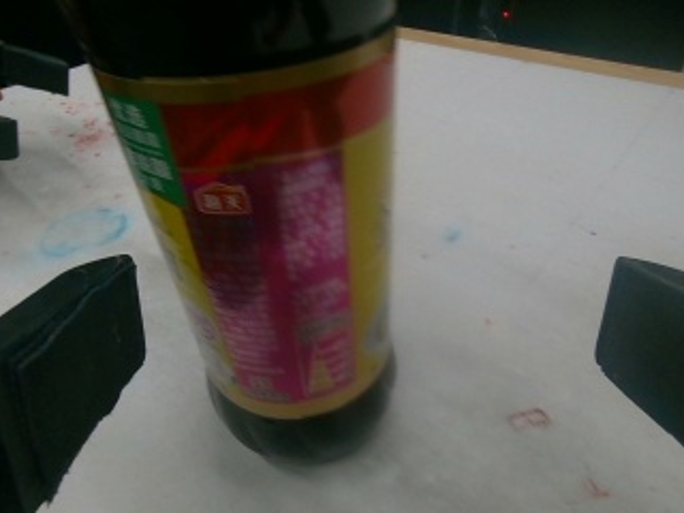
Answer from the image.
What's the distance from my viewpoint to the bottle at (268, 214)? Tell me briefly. Looks like 3.4 inches.
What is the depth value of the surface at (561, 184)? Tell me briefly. Looks like 11.0 inches.
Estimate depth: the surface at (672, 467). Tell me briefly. 6.0 inches or so.
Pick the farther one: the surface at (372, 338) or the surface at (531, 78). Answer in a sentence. The more distant is the surface at (531, 78).
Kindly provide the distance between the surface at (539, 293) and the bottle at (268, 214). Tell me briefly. About 6.5 inches apart.
